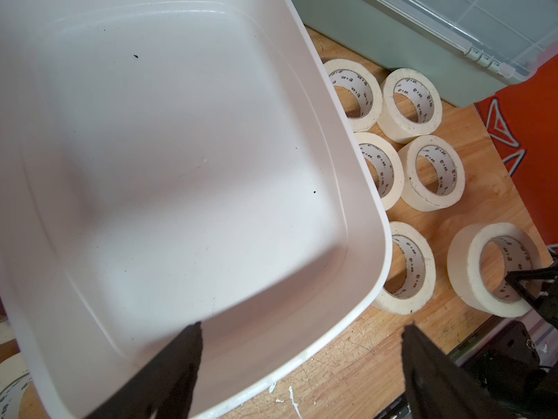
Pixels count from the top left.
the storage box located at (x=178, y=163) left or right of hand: Left.
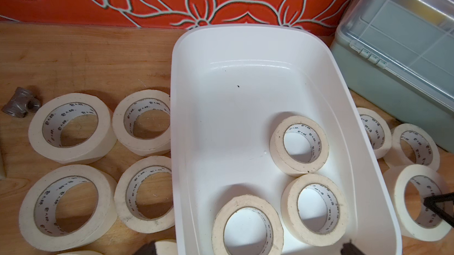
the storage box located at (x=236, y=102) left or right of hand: Left.
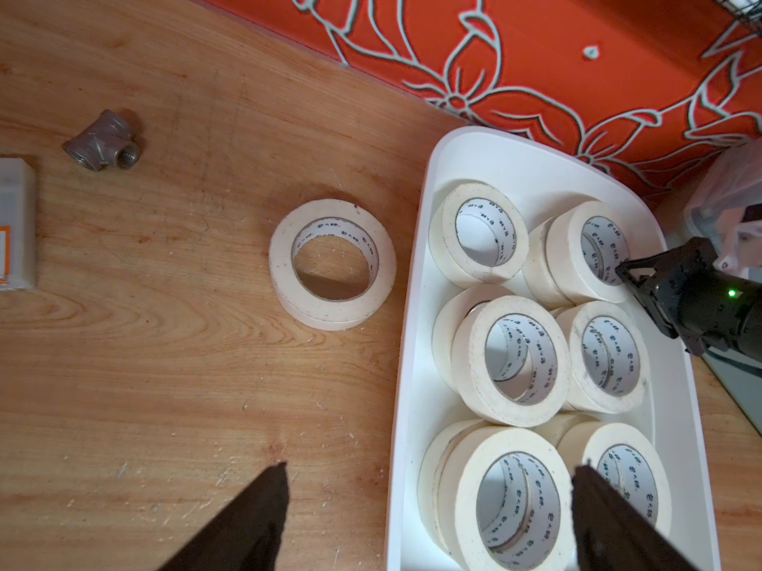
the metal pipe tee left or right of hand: Left.
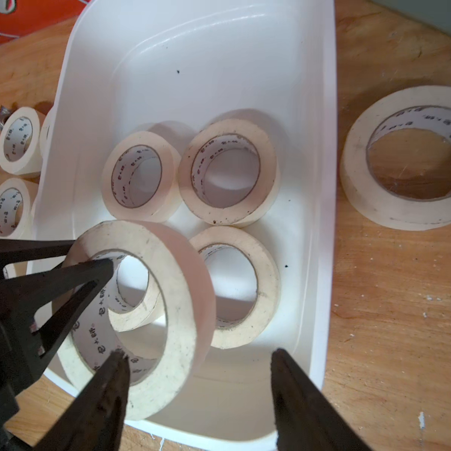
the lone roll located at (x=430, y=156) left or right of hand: Right.
